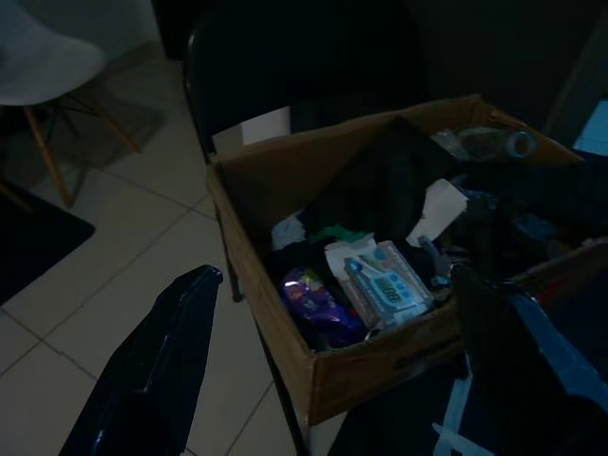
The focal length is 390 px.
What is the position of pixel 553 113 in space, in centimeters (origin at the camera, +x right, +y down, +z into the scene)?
(44.7, -20.5, 70.6)

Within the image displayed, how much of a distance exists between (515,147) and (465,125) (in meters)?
0.188

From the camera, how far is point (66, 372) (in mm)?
939

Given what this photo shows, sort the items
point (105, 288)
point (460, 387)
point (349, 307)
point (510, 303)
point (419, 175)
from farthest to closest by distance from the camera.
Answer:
1. point (105, 288)
2. point (460, 387)
3. point (419, 175)
4. point (349, 307)
5. point (510, 303)

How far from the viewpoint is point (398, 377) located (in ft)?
1.491

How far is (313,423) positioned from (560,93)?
2.211ft

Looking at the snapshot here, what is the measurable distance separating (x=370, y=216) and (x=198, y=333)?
44.1 cm

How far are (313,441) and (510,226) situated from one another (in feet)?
2.091

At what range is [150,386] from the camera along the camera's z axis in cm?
6.7

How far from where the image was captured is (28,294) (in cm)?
109.6

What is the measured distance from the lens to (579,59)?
25.14 inches

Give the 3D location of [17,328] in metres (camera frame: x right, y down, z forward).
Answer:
(-0.755, 0.265, 1.023)

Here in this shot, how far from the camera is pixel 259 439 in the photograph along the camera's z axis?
829mm

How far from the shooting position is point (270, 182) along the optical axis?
57.7 cm

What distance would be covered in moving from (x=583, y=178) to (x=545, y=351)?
0.535 m

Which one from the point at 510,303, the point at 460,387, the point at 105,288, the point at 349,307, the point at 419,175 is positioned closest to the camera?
the point at 510,303

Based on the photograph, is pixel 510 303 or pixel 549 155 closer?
pixel 510 303

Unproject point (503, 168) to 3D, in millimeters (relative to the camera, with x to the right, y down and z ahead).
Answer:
(281, -83, 555)

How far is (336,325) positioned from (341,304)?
23 millimetres

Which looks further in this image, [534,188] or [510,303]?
[534,188]

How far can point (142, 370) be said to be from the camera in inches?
2.71

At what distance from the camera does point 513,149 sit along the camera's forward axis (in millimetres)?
487
